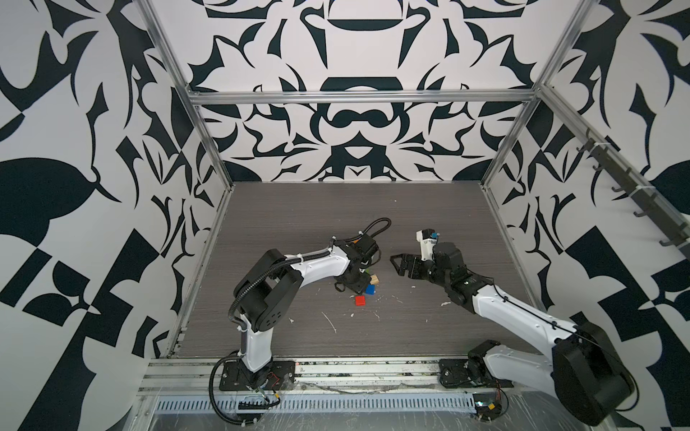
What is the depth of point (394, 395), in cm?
72.6
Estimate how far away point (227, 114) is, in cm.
102.0
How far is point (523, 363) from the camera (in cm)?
55.1
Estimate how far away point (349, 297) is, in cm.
90.2
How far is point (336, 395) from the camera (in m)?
0.724
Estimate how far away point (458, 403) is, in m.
0.714
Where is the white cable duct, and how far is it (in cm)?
(420, 403), 71.5 cm
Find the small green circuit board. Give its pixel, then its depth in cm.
(488, 406), 71.5 cm
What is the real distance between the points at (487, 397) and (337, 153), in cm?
95.9
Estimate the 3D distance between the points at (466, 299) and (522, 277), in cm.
51.9
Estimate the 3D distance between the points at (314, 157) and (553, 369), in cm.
100.1
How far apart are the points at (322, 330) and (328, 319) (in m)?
0.036
